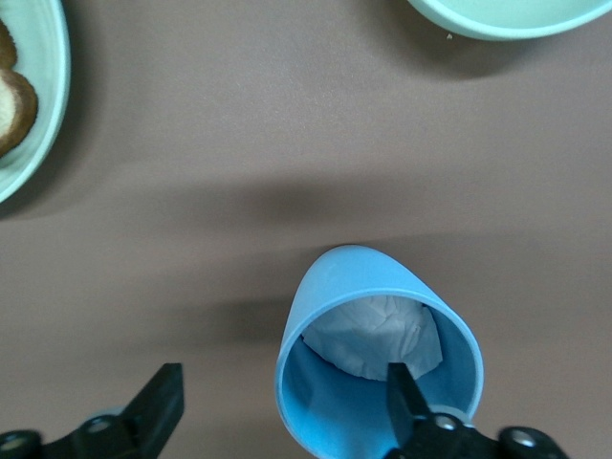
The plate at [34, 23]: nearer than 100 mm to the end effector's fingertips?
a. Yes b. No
b
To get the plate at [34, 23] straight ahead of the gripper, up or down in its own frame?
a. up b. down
a
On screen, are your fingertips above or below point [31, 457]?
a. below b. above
b
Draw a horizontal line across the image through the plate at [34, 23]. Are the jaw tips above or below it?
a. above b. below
b
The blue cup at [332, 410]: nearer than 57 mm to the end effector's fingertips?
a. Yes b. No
a
